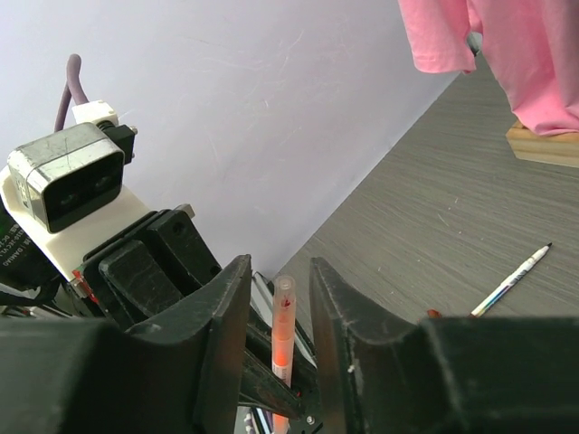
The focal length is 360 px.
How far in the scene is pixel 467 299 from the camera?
45.9 cm

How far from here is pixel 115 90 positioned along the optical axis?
620 mm

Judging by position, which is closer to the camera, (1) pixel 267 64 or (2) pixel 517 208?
(2) pixel 517 208

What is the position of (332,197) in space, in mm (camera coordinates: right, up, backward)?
(113, 56, -840)

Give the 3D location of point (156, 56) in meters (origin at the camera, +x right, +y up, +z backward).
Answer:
(-0.227, 0.291, -0.623)

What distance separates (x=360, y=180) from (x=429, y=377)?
33.13 inches

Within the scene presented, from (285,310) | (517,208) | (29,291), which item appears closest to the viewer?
(285,310)

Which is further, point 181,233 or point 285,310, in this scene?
point 181,233

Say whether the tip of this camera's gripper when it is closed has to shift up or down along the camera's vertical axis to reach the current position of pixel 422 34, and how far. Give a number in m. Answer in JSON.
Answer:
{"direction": "up", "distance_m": 0.216}

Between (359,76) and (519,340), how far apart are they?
811 millimetres

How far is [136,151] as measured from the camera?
0.66 m

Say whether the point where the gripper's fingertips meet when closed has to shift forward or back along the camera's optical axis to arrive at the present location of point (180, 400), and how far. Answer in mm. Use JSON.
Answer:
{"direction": "back", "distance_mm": 93}

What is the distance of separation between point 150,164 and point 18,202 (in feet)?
1.76

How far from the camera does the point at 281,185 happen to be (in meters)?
0.79

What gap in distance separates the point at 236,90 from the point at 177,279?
573 millimetres

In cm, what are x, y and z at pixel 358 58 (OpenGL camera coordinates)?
(15.7, 34.6, -75.0)

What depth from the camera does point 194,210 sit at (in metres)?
0.74

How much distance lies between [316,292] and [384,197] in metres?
0.63

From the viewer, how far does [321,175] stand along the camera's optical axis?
0.81m

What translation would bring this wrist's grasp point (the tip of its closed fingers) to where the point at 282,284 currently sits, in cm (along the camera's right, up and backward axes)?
(0.1, -0.7, 1.1)

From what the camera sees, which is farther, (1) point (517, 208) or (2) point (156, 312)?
(1) point (517, 208)

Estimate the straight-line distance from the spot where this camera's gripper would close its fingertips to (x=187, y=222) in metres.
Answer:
0.07

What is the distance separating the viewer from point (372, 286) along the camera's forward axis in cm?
58.3

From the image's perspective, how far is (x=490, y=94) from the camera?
66.8cm

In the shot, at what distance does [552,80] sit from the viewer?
437mm

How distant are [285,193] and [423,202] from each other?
301 millimetres

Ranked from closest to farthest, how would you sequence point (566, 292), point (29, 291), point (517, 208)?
1. point (29, 291)
2. point (566, 292)
3. point (517, 208)
